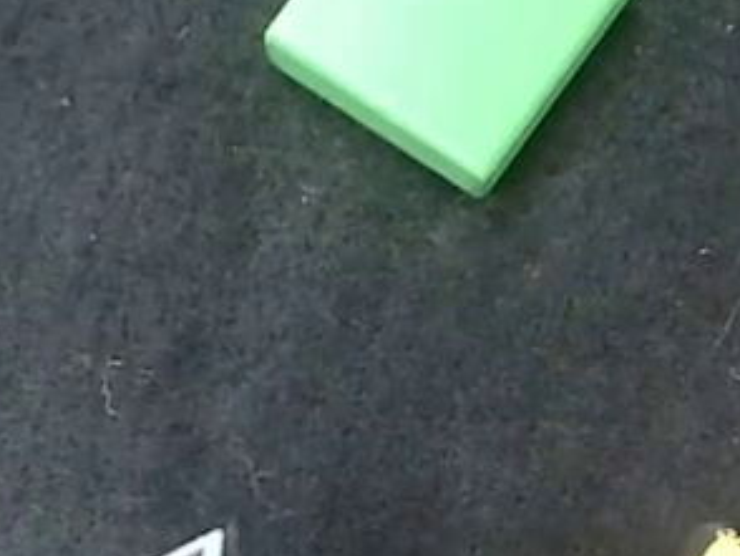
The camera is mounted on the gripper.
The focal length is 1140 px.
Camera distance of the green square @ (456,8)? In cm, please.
15.4
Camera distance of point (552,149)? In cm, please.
15.6
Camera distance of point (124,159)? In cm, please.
15.9
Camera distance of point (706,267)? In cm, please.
15.1
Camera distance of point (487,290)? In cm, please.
15.2
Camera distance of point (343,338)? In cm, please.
15.1
